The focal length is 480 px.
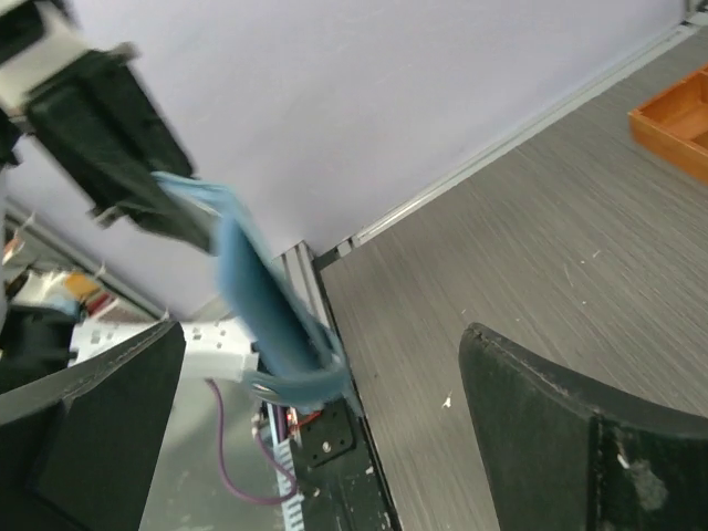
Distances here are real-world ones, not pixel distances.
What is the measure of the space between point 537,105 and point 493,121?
0.077m

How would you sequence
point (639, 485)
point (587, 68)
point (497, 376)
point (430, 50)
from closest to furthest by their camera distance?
point (639, 485)
point (497, 376)
point (430, 50)
point (587, 68)

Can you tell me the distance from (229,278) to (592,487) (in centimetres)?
14.0

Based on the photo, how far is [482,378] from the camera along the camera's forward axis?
0.418 ft

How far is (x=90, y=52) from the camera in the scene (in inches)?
10.21

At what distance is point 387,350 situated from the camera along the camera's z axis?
2.091 feet

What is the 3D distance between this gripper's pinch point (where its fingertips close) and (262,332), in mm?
56

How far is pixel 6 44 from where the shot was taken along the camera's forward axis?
0.781ft

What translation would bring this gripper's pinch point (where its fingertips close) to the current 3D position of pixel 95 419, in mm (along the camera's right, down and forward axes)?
(-39, 10, -59)

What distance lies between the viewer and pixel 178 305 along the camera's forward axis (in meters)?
0.882

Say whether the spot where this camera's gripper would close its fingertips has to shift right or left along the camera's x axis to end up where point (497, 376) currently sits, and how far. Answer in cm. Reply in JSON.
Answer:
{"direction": "right", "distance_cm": 4.6}

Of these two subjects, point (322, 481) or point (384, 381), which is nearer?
point (322, 481)

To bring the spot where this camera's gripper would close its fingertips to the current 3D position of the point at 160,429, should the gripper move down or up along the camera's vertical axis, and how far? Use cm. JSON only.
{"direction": "down", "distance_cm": 2.5}

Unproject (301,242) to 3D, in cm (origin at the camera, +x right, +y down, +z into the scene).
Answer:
(-9.8, -4.1, 87.6)

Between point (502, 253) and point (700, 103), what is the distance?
0.299 meters

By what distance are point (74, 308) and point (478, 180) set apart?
84.2cm

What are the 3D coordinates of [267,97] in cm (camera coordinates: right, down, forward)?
(-12.7, -24.3, 69.1)

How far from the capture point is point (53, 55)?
0.821 ft

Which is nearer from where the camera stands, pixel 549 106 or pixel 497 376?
pixel 497 376

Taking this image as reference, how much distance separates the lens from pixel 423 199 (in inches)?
31.62

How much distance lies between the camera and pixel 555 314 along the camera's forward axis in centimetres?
55.0

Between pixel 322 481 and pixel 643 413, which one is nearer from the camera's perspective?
pixel 643 413

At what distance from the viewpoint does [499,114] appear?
0.813m

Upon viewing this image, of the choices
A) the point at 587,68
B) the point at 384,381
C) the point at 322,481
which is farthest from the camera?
the point at 587,68

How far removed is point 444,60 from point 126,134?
57.4 cm

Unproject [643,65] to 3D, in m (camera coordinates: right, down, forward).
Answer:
(0.418, -0.289, 0.715)

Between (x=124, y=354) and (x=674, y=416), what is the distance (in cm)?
10.8
